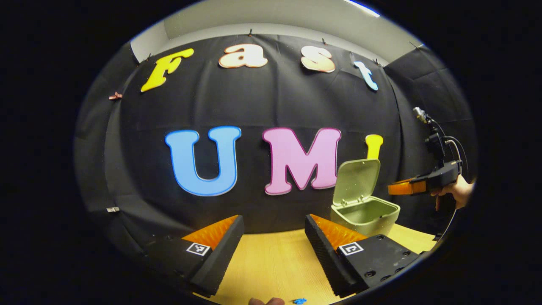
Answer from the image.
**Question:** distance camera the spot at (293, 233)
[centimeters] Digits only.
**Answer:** 59.9

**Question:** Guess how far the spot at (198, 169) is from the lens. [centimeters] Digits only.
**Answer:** 48.0

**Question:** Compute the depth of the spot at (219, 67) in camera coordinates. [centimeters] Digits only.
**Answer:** 45.4

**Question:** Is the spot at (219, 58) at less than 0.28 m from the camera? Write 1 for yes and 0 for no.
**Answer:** 0

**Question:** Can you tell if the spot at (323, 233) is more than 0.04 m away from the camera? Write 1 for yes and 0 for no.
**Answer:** 1

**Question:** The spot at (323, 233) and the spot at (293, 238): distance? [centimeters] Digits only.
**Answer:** 60.6

